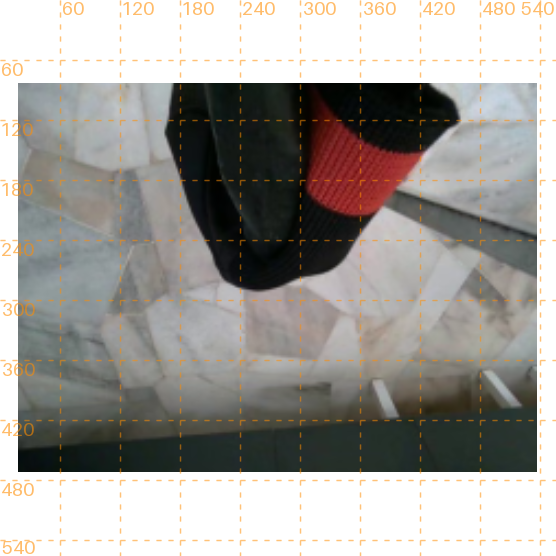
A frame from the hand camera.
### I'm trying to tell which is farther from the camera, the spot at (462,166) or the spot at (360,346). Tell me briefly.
The spot at (360,346) is further away.

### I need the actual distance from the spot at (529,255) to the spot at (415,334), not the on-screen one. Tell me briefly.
About 930 millimetres.

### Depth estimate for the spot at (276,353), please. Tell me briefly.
That's 983 millimetres.

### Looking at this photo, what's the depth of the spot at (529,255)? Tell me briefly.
Close to 149 millimetres.

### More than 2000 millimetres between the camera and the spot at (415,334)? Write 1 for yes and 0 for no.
0

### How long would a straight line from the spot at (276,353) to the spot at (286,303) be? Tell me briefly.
~177 millimetres

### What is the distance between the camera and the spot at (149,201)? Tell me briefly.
I'd say 725 millimetres.

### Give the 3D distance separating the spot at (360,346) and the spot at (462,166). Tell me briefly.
Straight line: 548 millimetres.

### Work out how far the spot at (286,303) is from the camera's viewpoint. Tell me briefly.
About 901 millimetres.

